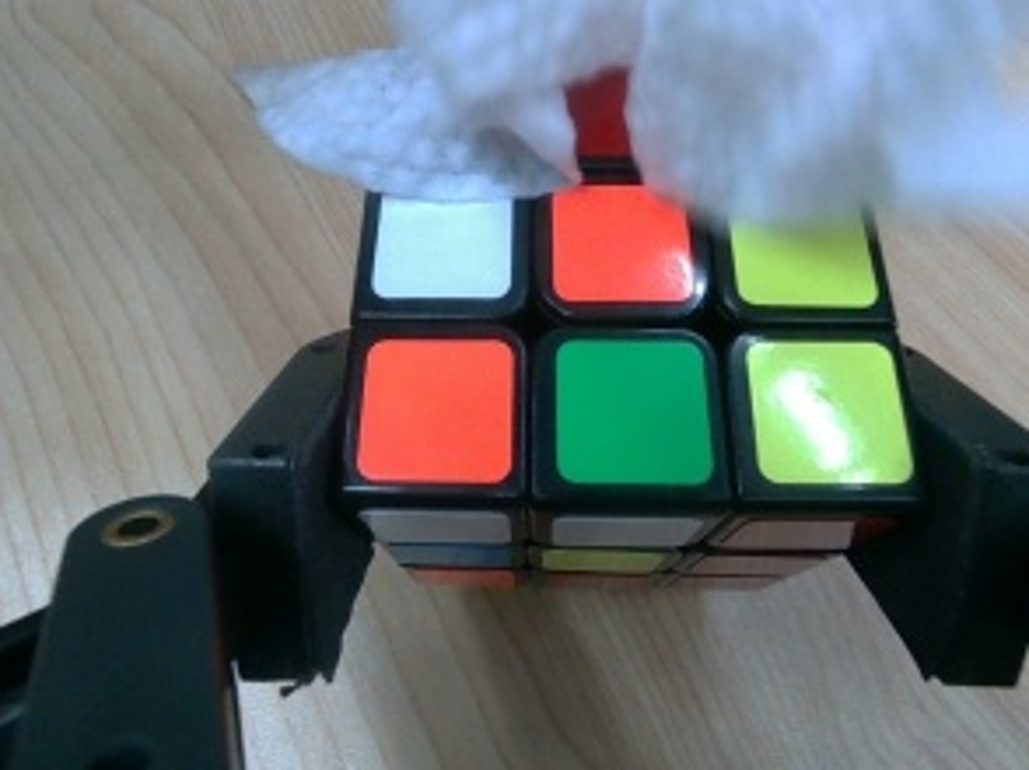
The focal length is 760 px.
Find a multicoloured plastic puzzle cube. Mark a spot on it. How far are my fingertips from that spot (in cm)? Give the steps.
Where the fingertips would meet: pixel (584, 394), depth ≈ 11.2 cm
Multicoloured plastic puzzle cube: pixel (631, 428), depth ≈ 6.5 cm
Forward = object depth - fingertip depth = 6.5 - 11.2 = -4.7 cm
Right of the fingertips ≈ 0.0 cm
Down from the fingertips ≈ 0.0 cm
Straight-line distance = sqrt(forward^2 + right^2 + down^2) = sqrt((-4.7)^2 + 0.0^2 + 0.0^2) = 4.7 cm
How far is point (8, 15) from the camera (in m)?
0.197
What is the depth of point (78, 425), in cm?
14.5
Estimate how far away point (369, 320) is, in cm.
7.0
